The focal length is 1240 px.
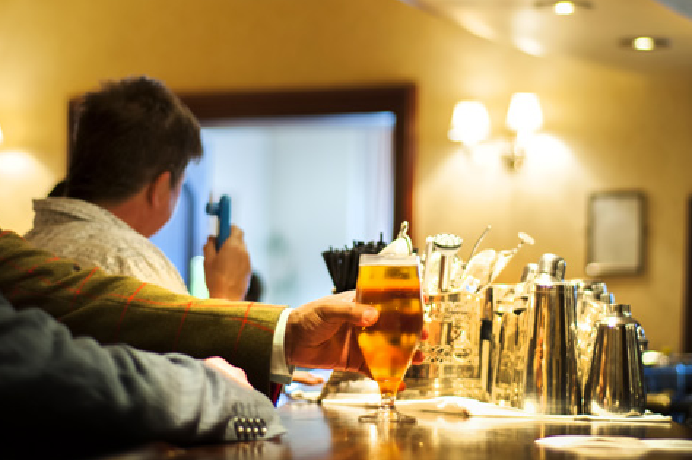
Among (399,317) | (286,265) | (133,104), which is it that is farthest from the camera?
(286,265)

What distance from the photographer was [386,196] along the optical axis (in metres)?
11.5

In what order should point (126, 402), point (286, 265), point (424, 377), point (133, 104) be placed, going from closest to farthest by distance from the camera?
point (126, 402)
point (424, 377)
point (133, 104)
point (286, 265)

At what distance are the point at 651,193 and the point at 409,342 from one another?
5607mm

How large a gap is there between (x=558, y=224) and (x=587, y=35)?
138cm

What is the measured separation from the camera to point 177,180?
9.03 feet

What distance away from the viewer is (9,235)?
1898 millimetres

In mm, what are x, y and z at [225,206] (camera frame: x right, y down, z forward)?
(-278, -54, 2859)

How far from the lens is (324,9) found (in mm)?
7241

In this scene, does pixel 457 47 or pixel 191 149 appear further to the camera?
pixel 457 47

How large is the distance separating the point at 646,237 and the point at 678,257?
21 cm

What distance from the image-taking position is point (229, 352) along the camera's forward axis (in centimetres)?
160

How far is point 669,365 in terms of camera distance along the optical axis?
5896 millimetres

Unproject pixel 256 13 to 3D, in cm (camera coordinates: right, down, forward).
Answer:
(-54, -129, 737)

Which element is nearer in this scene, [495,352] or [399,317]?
[399,317]

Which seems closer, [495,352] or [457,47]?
[495,352]

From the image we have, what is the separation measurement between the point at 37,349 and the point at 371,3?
20.6ft

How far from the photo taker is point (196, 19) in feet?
24.6

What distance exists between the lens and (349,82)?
720 centimetres

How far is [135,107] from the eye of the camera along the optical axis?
2707mm

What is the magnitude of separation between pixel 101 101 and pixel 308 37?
4.64 m

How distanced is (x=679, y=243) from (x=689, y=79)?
2.95 feet

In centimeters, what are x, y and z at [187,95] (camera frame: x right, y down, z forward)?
(-96, -81, 747)
